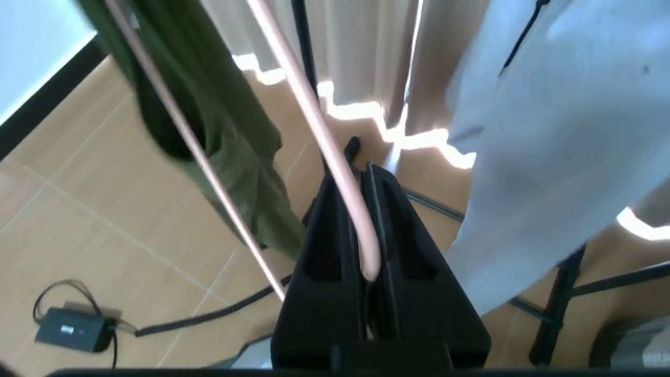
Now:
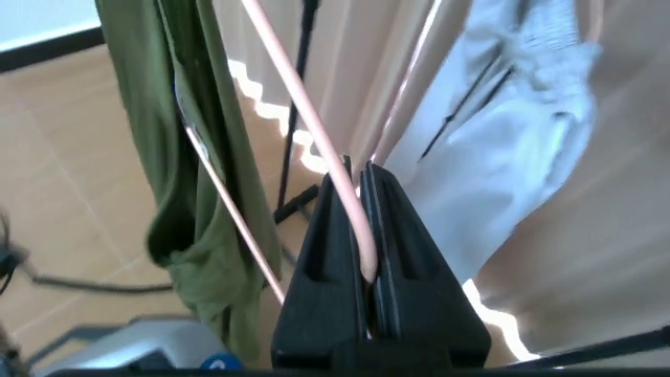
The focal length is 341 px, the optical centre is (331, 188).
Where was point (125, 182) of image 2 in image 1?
[169, 212]
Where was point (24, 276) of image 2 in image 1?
[126, 335]
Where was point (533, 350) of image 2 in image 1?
[647, 220]
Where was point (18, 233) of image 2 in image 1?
[101, 298]
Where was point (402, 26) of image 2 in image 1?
out of view
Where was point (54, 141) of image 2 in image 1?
[87, 199]
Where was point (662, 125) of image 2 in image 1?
out of view
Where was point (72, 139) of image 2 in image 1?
[101, 190]
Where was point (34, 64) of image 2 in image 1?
[30, 130]
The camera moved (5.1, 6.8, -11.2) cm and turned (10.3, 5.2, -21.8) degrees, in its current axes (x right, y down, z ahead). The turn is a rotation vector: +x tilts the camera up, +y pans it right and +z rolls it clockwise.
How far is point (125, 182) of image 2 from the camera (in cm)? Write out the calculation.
Match in image 1: (169, 212)
Lens distortion: small
With the camera's turn undone = (169, 212) rotated by (-10.3, -5.2, 21.8) degrees = (118, 203)
Parallax in y = 203 − 182 = 21 px
Pixels from centre = 203 − 188 = 15 px
Depth = (focal length × move down − pixels from centre × move ahead) / parallax = (341 × 6.8 − 15 × (-11.2)) / 21 = (2318.8 − (-168)) / 21 = 2486.8 / 21 = 118.4 cm
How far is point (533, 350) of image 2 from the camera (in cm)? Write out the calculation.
Match in image 1: (647, 220)
Lens distortion: small
With the camera's turn undone = (647, 220) rotated by (-10.3, -5.2, 21.8) degrees = (567, 387)
Parallax in y = 387 − 350 = 37 px
Pixels from centre = 387 − 188 = 199 px
Depth = (focal length × move down − pixels from centre × move ahead) / parallax = (341 × 6.8 − 199 × (-11.2)) / 37 = (2318.8 − (-2228.8)) / 37 = 4547.6 / 37 = 122.9 cm
